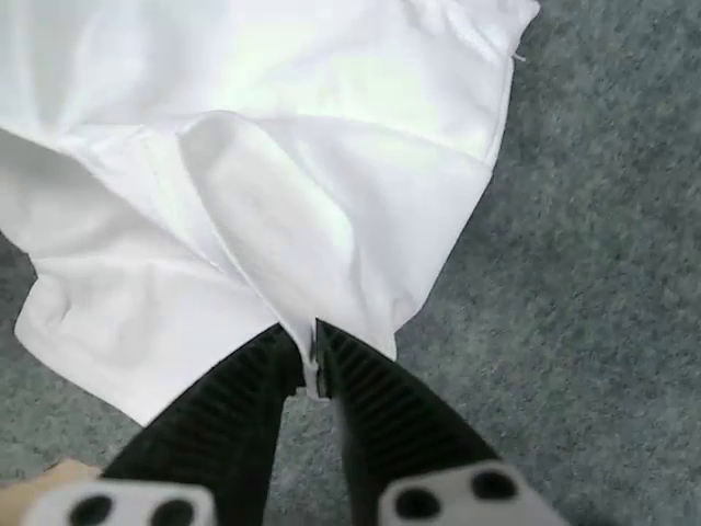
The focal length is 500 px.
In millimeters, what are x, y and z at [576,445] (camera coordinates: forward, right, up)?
(268, 125, -102)

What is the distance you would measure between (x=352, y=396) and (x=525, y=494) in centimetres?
3.9

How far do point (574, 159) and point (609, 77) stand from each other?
0.038 m

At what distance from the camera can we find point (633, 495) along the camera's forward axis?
27.9cm

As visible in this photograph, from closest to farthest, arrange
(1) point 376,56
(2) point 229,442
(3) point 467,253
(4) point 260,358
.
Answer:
(2) point 229,442, (4) point 260,358, (1) point 376,56, (3) point 467,253

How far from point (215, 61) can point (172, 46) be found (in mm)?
17

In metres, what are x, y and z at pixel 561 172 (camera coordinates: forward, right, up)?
(0.233, 0.101, 0.039)

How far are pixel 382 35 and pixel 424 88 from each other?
2.7cm

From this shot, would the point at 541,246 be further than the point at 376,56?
Yes

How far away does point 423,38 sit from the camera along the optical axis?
0.658 feet

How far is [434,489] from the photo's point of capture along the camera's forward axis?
0.248 feet

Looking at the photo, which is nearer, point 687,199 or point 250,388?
point 250,388

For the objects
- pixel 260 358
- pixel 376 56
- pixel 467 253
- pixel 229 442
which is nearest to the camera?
pixel 229 442

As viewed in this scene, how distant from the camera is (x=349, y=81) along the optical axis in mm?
199

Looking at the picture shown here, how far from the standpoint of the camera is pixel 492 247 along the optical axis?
0.239 meters

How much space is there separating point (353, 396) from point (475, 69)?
152 millimetres

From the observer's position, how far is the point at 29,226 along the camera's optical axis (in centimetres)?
20.7

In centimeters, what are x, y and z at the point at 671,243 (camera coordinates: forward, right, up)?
(24.3, 16.0, 0.6)

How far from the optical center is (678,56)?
222mm

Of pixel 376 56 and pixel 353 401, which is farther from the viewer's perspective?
pixel 376 56

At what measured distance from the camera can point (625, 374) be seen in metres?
0.259

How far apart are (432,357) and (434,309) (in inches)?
1.01

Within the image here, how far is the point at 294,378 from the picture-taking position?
123 mm
